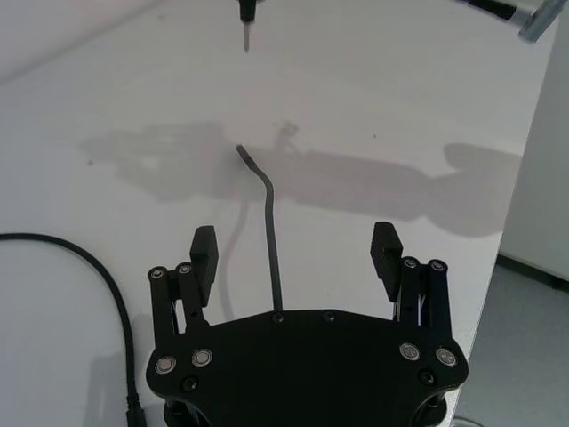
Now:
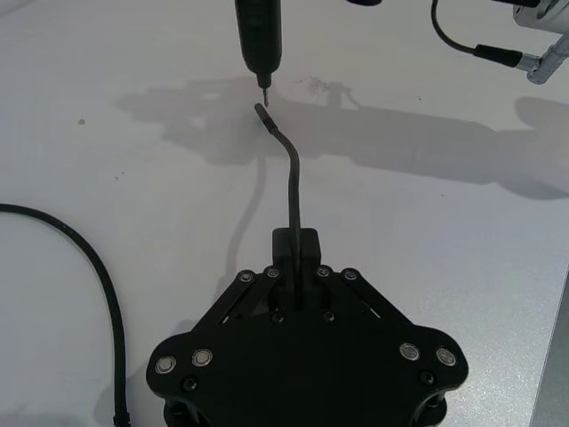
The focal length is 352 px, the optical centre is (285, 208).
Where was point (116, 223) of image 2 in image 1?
[148, 261]
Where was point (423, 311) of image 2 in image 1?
hidden
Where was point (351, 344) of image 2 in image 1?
on the gripper
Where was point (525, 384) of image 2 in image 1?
hidden
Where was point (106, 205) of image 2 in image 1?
[140, 248]
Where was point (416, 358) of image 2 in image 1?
on the gripper
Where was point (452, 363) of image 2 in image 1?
on the gripper
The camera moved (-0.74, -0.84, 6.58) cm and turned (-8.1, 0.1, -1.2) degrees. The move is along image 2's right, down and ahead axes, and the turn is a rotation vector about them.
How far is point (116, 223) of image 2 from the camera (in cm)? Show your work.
In image 1: (148, 261)
Lens distortion: small
Without the rotation = (148, 261) rotated by (8.1, -0.1, 1.2) degrees = (148, 208)
Shift in x = 148 - 116 = 32 px
Pixels from centre = 148 - 285 = -137 px
Depth = (focal length · move right - pixels from centre · move ahead) / shift = (352 · (-0.74) - (-137) · 6.58) / 32 = (-260.48 - (-901.46)) / 32 = 640.98 / 32 = 20.0 cm
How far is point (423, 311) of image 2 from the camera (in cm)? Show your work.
In image 1: hidden, so can't triangulate
Depth by eye ≈ 18.4 cm
